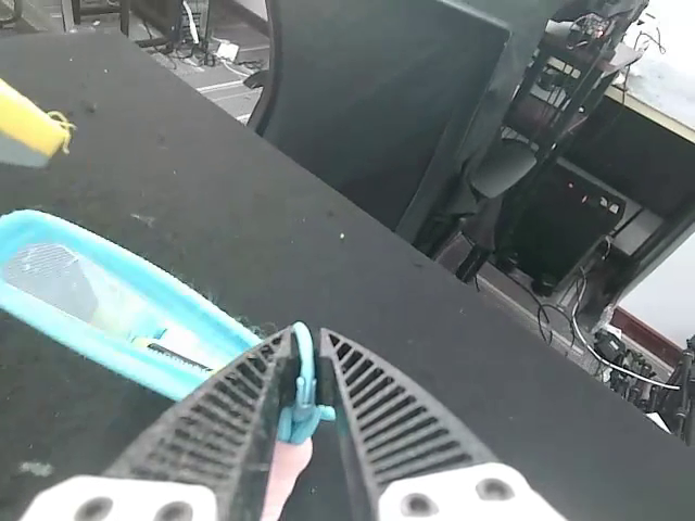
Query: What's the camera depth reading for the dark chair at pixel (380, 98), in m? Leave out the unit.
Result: 0.66
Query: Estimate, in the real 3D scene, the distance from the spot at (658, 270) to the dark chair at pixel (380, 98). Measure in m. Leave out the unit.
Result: 1.22
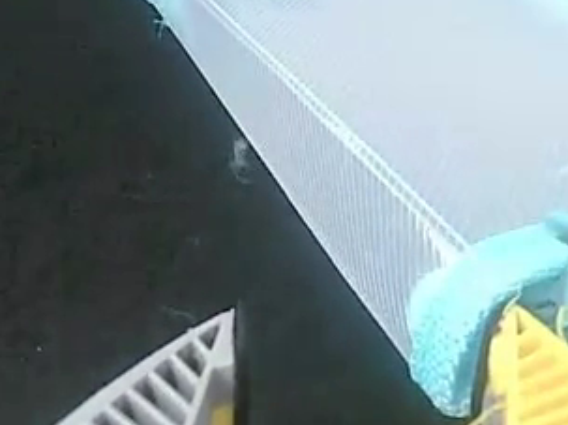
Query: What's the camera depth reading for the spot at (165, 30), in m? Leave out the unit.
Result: 0.33
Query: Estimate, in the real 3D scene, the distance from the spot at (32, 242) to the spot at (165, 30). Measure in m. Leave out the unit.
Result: 0.11
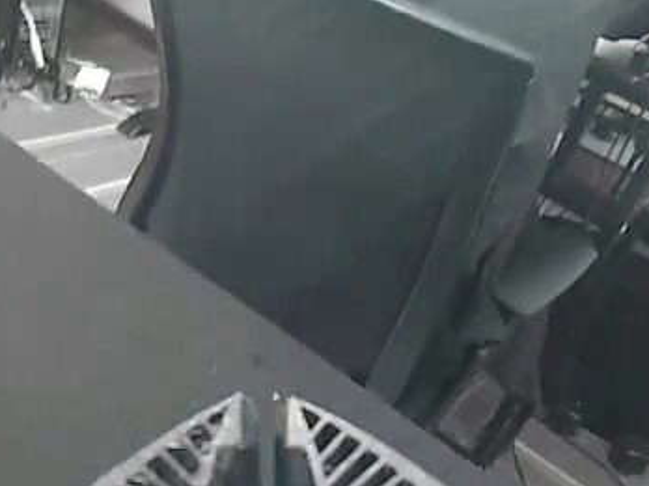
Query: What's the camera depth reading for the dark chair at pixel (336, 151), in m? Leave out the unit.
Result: 0.69
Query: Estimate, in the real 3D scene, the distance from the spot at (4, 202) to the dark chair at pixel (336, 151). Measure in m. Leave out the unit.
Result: 0.26
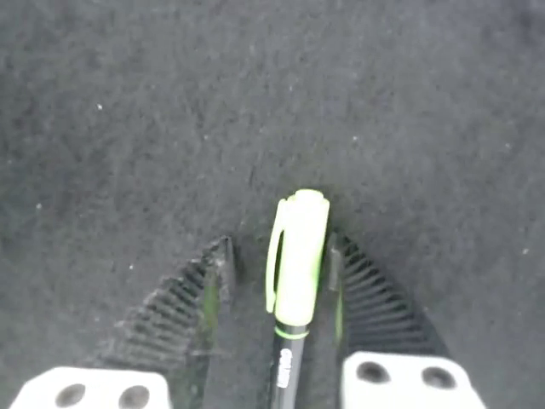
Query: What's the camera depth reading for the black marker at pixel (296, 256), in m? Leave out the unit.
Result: 0.12
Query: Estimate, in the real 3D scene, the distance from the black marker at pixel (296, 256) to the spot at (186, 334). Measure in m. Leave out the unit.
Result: 0.04
